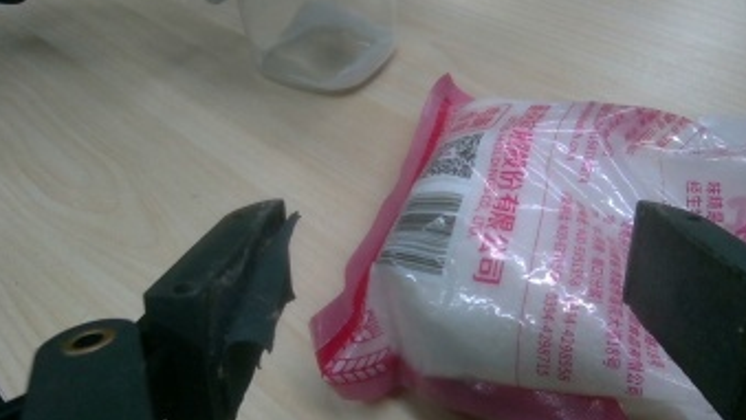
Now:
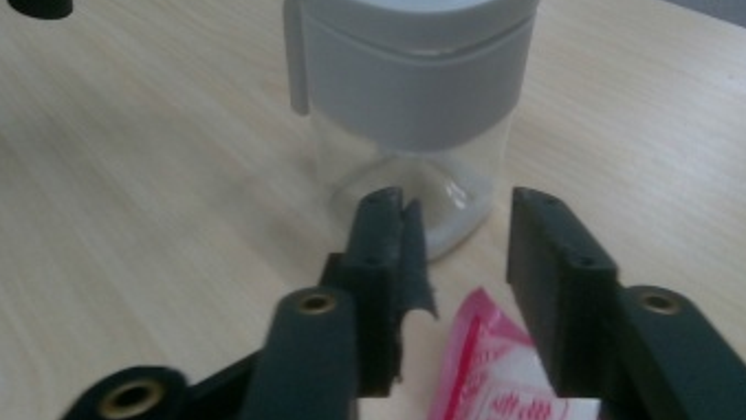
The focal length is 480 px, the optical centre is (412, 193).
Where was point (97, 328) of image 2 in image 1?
[147, 141]
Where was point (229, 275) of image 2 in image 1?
[247, 104]
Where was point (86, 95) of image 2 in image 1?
[98, 0]
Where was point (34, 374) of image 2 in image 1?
[105, 170]
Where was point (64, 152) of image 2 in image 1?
[90, 39]
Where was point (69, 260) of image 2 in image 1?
[113, 104]
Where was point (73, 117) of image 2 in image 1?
[90, 15]
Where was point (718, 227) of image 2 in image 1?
[639, 52]
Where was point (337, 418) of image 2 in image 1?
on the gripper
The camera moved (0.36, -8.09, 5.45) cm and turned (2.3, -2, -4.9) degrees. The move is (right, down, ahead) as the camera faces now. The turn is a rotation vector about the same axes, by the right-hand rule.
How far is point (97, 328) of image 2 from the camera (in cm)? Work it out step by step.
Match in image 1: (147, 141)
Lens distortion: small
Without the rotation = (147, 141) rotated by (-2.3, 2, 4.9) degrees = (174, 140)
Parallax in y = 140 - 328 = -188 px
Pixels from centre = 140 - 193 = -53 px
Depth = (focal length * move down - pixels from centre * move ahead) / parallax = (480 * (-8.09) - (-53) * 5.45) / (-188) = (-3883.2 - (-288.85)) / (-188) = -3594.35 / (-188) = 19.1 cm
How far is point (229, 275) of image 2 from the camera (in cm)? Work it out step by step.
Match in image 1: (247, 104)
Lens distortion: small
Without the rotation = (247, 104) rotated by (-2.3, 2, 4.9) degrees = (274, 112)
Parallax in y = 112 - 275 = -163 px
Pixels from centre = 112 - 193 = -81 px
Depth = (focal length * move down - pixels from centre * move ahead) / parallax = (480 * (-8.09) - (-81) * 5.45) / (-163) = (-3883.2 - (-441.45)) / (-163) = -3441.75 / (-163) = 21.1 cm
